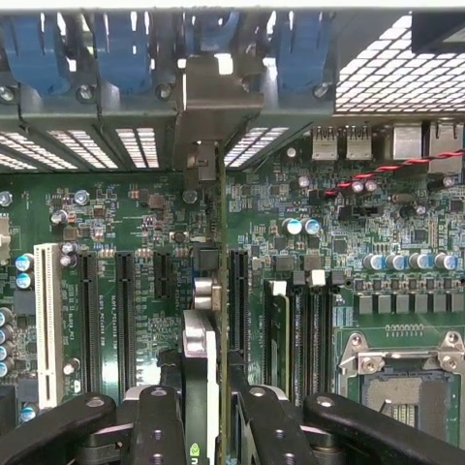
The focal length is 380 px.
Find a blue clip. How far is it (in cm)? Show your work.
Pixel: (116, 53)
Edges: (97, 54), (149, 51)
Span in pixels = √((149 − 97)² + (54 − 51)²) = 52 px
True span ≈ 1.2 cm
Depth = focal length × true span / span in pixels = 380 × 1.2 / 52 = 8.8 cm
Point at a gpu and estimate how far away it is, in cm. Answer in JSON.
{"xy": [199, 369], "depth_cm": 12.5}
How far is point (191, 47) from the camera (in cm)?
9.3
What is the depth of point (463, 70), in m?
0.13
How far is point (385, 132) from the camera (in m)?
0.19
